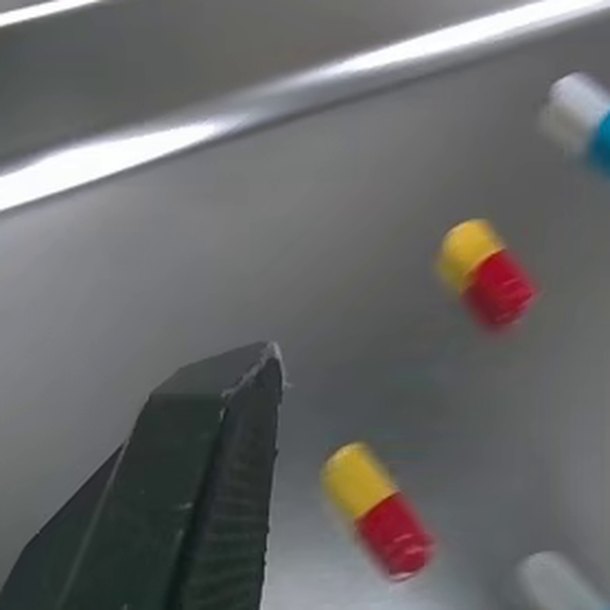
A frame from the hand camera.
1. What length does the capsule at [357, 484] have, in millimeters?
21
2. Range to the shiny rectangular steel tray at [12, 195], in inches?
5.6
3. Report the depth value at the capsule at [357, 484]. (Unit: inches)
4.9
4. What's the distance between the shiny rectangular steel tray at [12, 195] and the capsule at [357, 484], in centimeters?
7.5
